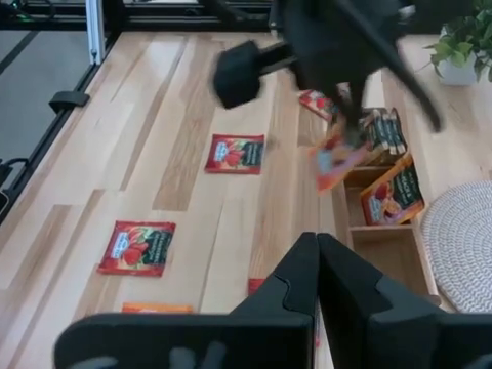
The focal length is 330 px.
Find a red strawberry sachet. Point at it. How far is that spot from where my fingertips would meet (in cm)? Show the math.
Where the fingertips would meet: pixel (315, 243), depth ≈ 10.9 cm
Red strawberry sachet: pixel (140, 240), depth ≈ 38.8 cm
Ahead = object depth − fingertip depth = 38.8 − 10.9 = 27.9 cm
Right of the fingertips ≈ -17.6 cm
Down from the fingertips ≈ 4.4 cm
Total distance = √(ahead² + right² + down²) = √(27.9² + (-17.6)² + 4.4²) = 33.3 cm
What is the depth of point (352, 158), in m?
0.30
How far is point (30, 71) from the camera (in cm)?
203.5
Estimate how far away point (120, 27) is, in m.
0.65
